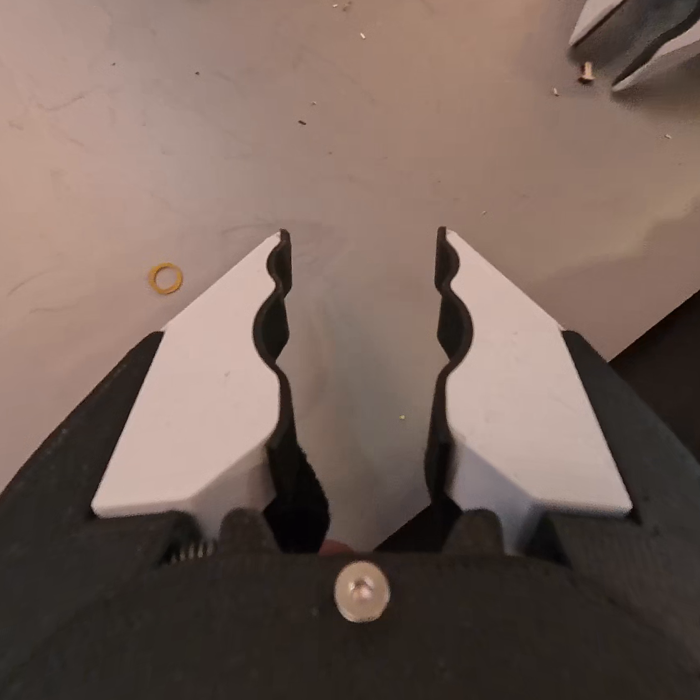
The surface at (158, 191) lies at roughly 184 millimeters from the camera.
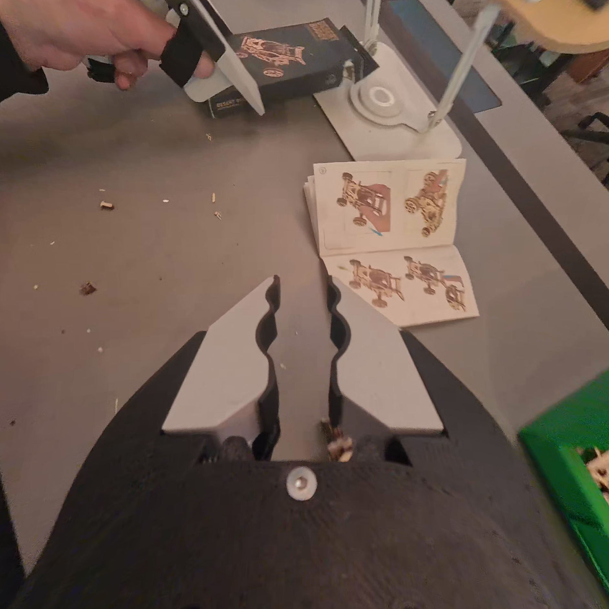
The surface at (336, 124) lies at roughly 324 millimeters from the camera.
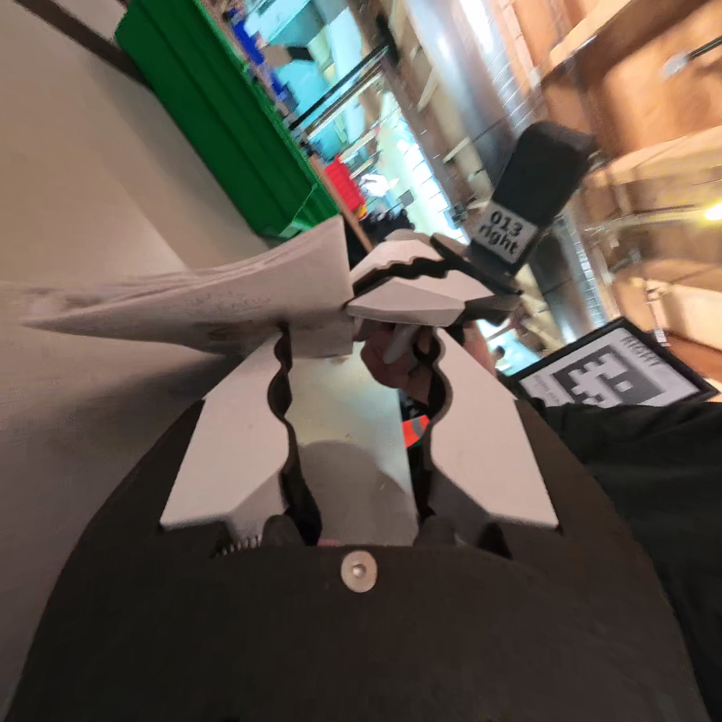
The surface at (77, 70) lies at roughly 250 millimeters from the camera.
